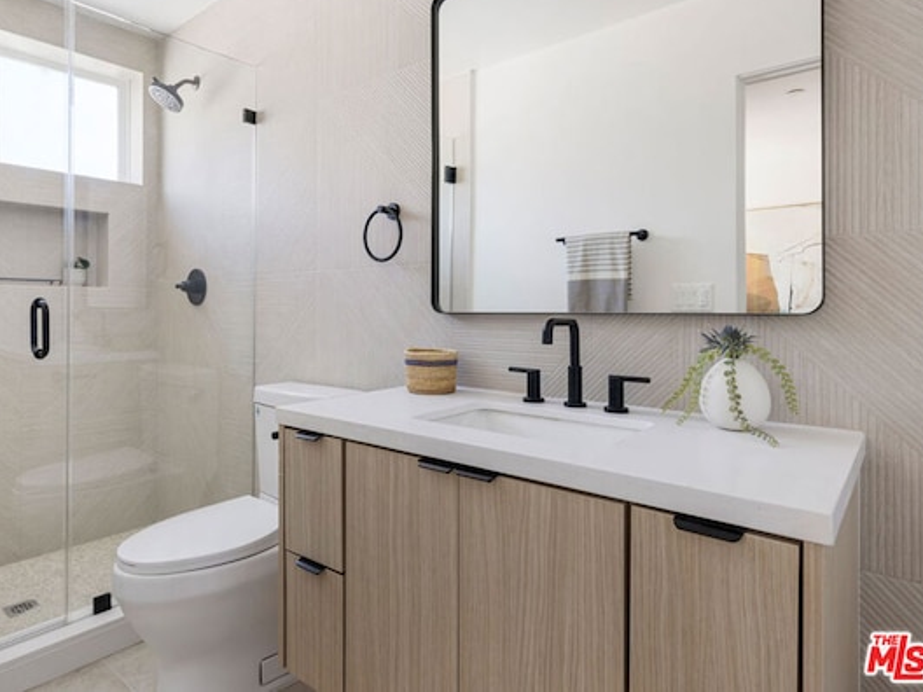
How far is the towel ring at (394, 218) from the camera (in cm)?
179.3
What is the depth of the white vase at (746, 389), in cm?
104.6
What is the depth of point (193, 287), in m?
2.344
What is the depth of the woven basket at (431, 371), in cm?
153.2
